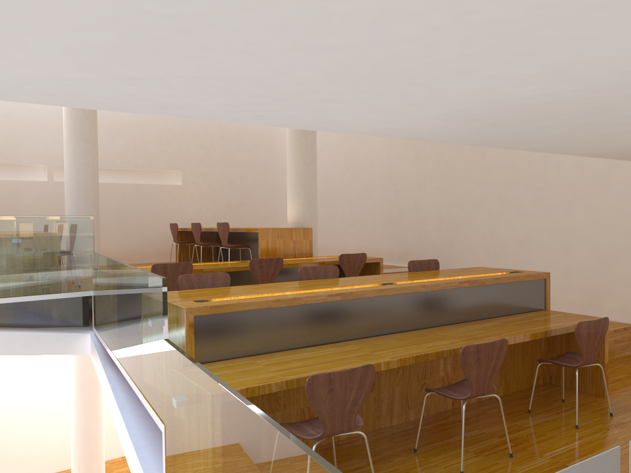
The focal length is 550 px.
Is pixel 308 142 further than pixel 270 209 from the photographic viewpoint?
No

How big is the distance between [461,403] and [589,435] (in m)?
0.85

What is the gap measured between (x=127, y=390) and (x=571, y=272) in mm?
4663

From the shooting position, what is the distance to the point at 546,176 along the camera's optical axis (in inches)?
244

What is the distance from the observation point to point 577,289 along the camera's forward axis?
5.92 metres

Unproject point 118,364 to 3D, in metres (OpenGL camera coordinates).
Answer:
(-1.52, -0.99, -4.21)

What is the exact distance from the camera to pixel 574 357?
3905mm

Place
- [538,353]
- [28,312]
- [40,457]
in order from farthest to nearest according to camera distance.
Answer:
[40,457] > [28,312] > [538,353]

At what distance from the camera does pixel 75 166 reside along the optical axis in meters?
7.17

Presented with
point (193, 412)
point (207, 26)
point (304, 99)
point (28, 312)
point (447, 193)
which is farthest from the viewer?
point (447, 193)

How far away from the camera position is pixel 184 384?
8.13 ft

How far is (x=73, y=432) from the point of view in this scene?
287 inches

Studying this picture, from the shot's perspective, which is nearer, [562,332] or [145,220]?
[562,332]

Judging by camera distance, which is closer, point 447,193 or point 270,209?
point 447,193

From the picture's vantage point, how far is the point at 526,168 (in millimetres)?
6414

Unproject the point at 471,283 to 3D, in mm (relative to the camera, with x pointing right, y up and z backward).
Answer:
(1165, -353, -4093)

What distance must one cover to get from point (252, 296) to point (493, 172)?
4.47 meters

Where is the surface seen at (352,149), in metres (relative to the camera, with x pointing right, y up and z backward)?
(0.62, 1.47, -9.27)

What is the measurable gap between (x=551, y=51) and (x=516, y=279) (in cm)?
404

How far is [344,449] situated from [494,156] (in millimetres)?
4670

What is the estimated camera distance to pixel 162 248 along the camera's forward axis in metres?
9.70

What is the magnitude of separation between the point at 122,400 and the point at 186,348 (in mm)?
1490

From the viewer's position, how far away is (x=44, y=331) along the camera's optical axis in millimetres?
5381
